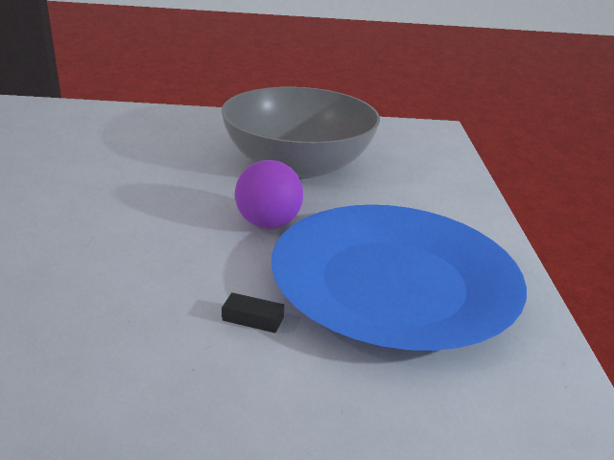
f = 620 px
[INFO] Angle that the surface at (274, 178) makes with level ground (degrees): 36
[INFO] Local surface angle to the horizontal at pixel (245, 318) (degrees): 89
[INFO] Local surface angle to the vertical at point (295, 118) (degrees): 36
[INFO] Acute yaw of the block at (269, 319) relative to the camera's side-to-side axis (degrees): 16
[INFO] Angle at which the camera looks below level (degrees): 31
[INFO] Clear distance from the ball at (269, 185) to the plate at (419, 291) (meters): 0.008
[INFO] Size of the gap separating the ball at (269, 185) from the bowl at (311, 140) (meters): 0.033
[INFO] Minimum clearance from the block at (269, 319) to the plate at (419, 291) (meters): 0.006
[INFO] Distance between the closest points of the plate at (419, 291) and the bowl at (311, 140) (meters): 0.067
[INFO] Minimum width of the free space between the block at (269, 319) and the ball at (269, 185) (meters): 0.103
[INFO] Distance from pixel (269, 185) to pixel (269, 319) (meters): 0.145
